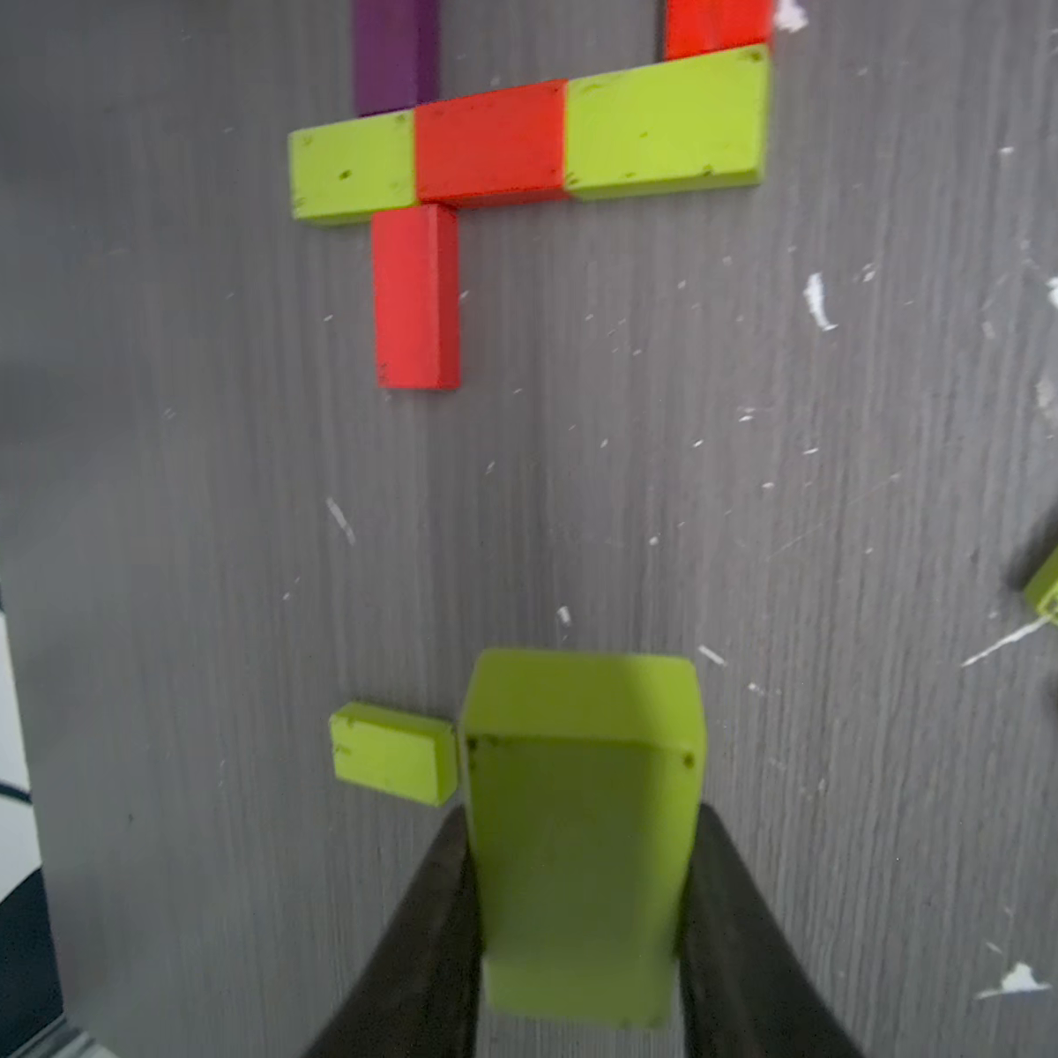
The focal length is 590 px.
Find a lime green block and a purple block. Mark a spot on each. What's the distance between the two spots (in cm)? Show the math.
Lime green block: at (586, 733), depth ≈ 7.1 cm
Purple block: at (410, 82), depth ≈ 20.5 cm
Difference in the image plane ≈ 17.4 cm
Depth difference = 20.5 - 7.1 = 13.4 cm
Total distance = √(difference in the image plane² + depth difference²) = √(17.4² + 13.4²) = 22.0 cm
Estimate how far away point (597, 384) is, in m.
0.209
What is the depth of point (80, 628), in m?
0.390
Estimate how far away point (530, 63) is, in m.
0.199
